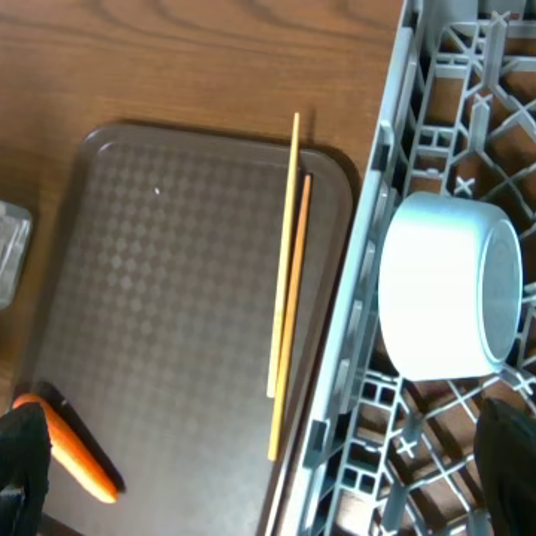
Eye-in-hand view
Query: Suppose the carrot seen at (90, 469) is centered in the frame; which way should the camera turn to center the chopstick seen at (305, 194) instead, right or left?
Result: right
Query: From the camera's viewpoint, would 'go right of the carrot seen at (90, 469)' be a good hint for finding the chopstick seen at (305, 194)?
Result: yes
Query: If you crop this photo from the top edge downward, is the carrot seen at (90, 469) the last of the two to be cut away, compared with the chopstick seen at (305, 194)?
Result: yes
